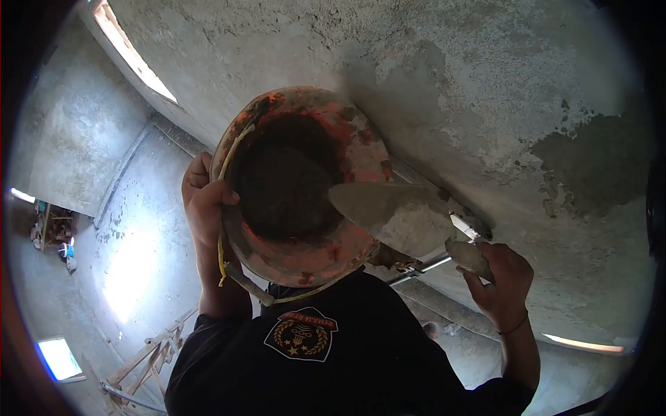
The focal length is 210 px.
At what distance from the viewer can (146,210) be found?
6.126ft

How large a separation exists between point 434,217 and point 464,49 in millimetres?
195

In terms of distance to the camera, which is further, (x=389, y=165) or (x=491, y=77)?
(x=389, y=165)

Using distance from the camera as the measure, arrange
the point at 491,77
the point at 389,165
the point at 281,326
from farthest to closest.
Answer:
the point at 389,165, the point at 281,326, the point at 491,77

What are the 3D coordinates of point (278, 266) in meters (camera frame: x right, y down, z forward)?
(-0.081, 0.081, 0.280)

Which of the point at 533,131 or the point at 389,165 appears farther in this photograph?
the point at 389,165

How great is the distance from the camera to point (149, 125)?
1.872 metres

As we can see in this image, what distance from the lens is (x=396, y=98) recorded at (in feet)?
0.869

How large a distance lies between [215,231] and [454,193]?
0.415 metres

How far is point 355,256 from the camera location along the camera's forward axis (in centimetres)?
34.7

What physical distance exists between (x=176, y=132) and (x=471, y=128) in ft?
9.251

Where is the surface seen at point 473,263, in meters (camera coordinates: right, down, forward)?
(0.179, 0.073, 0.231)

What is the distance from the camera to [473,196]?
0.352 m

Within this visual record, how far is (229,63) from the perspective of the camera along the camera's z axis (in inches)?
14.43

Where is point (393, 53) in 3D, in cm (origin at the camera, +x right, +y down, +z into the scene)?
(6.7, -18.0, 19.5)

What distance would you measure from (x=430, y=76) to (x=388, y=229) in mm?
191

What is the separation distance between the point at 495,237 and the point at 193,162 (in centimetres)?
58.7

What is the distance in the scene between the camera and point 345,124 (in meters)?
0.343

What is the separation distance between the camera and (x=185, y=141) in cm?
203.2

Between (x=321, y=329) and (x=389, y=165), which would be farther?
(x=389, y=165)

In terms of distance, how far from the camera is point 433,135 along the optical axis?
28.6 cm

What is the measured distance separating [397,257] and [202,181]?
21.74 inches

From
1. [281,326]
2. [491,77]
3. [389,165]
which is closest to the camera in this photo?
[491,77]
